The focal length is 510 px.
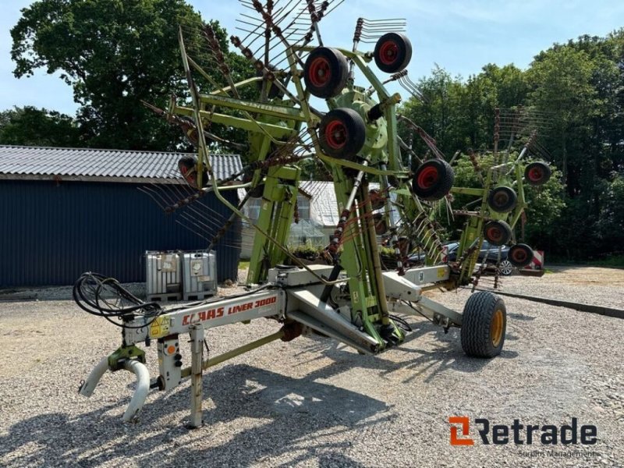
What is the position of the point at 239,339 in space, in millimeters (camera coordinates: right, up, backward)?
(-1120, -1641, -7949)

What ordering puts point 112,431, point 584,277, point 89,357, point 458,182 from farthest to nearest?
point 458,182 → point 584,277 → point 89,357 → point 112,431

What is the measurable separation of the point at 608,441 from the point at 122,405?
14.8ft

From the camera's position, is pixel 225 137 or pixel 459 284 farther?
pixel 225 137

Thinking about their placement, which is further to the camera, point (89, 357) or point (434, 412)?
point (89, 357)

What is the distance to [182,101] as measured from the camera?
2366 cm

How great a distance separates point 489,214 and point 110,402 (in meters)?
7.10

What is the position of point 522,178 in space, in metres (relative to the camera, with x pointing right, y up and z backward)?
(4.02, 1.07, -9.78)

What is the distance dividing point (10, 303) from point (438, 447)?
10.7 m

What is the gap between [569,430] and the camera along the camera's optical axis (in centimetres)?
463

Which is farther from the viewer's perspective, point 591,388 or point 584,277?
point 584,277

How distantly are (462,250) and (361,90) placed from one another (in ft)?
14.9

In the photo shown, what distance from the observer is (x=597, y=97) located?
3152cm

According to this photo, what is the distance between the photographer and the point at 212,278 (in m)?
12.1

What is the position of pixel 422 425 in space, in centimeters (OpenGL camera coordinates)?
(102, -177, -472)

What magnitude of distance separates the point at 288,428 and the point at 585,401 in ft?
10.3

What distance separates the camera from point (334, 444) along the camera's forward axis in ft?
14.2

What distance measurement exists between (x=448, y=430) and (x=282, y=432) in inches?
58.4

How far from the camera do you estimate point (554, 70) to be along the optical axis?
30.0 m

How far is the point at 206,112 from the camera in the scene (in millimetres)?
5680

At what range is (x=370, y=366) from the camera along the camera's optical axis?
655 centimetres

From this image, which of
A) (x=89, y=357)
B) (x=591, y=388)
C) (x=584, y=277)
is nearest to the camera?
(x=591, y=388)

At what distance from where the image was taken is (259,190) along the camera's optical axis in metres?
6.96
